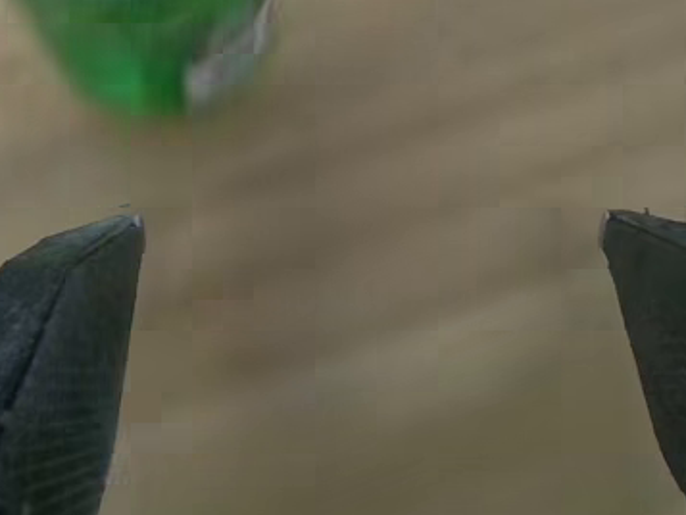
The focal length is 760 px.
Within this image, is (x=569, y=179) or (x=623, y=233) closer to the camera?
(x=623, y=233)

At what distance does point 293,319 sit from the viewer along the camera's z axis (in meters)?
0.125

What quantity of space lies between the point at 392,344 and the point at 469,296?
0.051ft

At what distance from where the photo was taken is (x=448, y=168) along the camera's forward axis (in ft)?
0.459

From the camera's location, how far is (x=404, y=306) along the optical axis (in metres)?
0.127

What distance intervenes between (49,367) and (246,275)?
6.3 cm

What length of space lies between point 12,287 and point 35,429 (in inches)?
0.58

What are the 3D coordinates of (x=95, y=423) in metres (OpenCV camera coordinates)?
(-0.025, 0.017, 0.078)

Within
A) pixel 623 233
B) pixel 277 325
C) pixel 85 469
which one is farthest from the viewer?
pixel 277 325

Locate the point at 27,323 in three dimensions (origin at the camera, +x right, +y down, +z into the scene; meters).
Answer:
(-0.028, 0.006, 0.067)

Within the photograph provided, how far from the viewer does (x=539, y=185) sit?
0.454 ft

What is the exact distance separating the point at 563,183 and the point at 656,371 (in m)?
0.055

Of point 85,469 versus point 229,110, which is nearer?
point 85,469

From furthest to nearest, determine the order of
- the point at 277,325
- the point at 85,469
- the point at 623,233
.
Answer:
the point at 277,325 → the point at 623,233 → the point at 85,469

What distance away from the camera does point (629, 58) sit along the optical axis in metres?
0.150

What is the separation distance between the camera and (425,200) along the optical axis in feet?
0.451

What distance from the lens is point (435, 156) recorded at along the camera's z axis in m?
0.141

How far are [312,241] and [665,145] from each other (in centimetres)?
6.9

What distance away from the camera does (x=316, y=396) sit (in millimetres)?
117

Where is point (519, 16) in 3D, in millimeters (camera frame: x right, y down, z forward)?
(36, -50, 153)

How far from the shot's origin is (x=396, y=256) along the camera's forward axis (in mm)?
132

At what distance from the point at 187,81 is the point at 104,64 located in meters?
0.014

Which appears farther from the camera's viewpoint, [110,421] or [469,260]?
[469,260]
